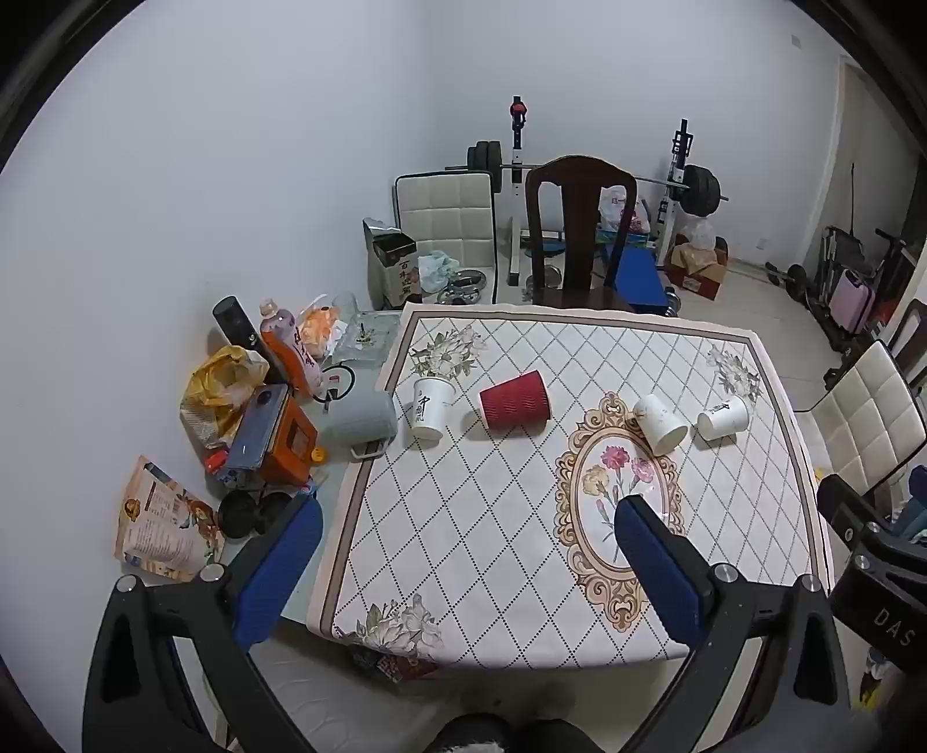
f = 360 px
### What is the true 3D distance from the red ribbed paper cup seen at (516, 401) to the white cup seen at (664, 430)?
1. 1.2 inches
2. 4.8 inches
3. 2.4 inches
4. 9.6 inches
4

